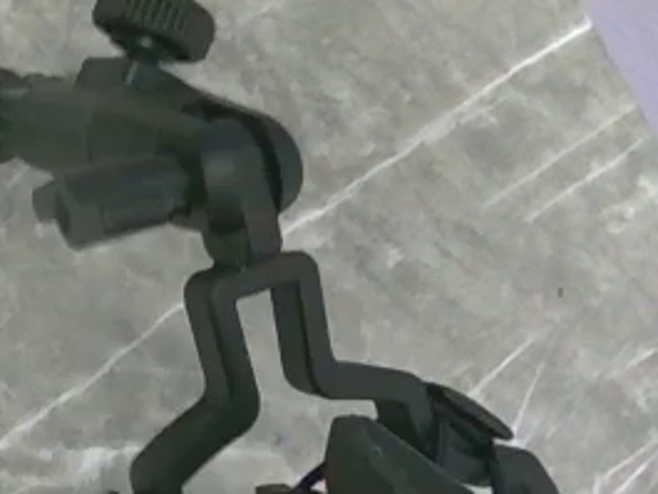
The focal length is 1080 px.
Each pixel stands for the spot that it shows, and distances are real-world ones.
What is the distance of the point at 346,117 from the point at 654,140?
0.553 feet

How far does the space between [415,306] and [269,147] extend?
11.73 inches

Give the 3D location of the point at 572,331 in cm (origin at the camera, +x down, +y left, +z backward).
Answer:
(3.8, -10.4, -50.6)

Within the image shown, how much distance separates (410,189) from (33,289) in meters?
0.16

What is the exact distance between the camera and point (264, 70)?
0.39 metres

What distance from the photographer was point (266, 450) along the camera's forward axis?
419 mm

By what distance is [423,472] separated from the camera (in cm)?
11.8

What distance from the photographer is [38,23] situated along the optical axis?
336mm

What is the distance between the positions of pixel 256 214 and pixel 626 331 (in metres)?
0.40

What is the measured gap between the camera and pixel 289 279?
16.0 cm

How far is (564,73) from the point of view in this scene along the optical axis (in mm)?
476

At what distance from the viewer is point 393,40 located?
420 mm

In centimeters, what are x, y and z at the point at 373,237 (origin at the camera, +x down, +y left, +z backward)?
(-0.4, -1.5, -43.1)

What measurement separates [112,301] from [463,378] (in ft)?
0.56

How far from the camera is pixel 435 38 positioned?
432 mm

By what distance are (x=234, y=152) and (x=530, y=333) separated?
0.35m

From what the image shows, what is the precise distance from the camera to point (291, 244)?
40.8 cm

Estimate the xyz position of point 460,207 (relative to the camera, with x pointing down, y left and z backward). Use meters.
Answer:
(-0.016, -0.050, -0.454)
